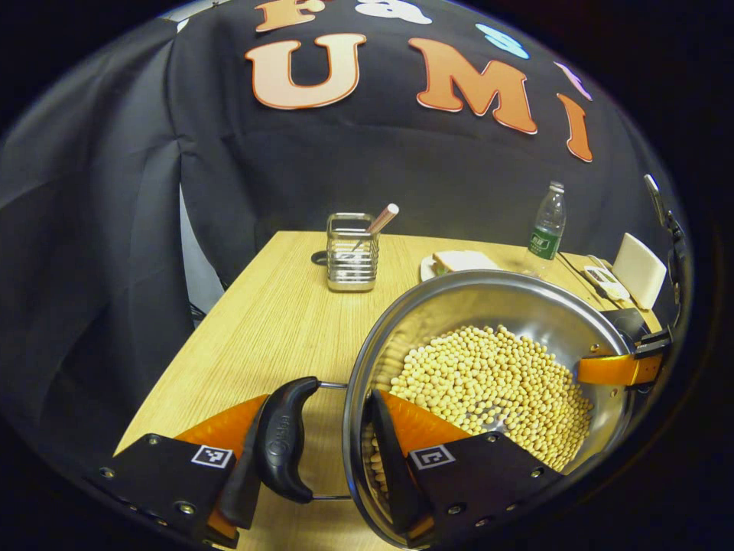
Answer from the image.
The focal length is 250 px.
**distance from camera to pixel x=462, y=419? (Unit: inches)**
Its depth is about 5.7in.

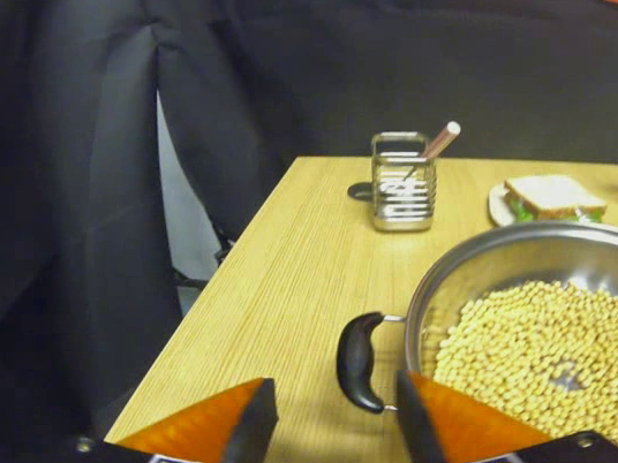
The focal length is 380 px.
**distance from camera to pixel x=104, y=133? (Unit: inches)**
Its depth is about 21.4in.

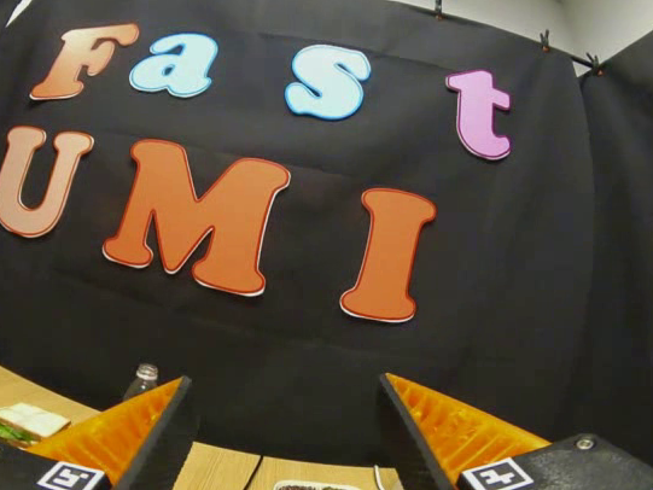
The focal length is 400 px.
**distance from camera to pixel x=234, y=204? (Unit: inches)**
Its depth is about 31.0in.

